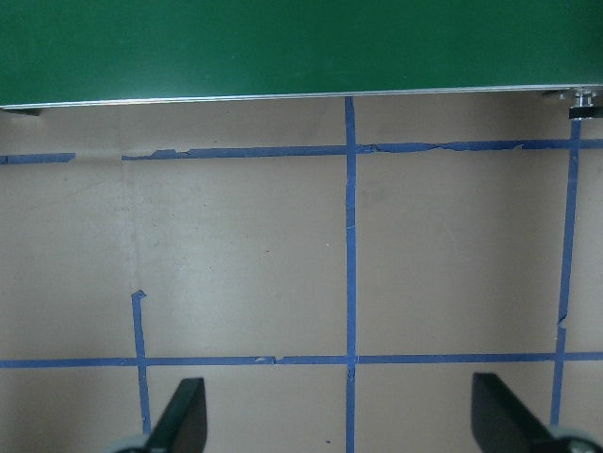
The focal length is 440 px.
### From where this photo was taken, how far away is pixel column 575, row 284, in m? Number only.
0.490

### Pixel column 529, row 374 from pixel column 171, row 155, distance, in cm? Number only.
47.9

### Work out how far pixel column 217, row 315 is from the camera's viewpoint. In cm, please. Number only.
50.5

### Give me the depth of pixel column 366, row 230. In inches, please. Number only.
19.1

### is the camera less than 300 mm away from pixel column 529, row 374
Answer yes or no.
No

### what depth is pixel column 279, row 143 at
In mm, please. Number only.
474

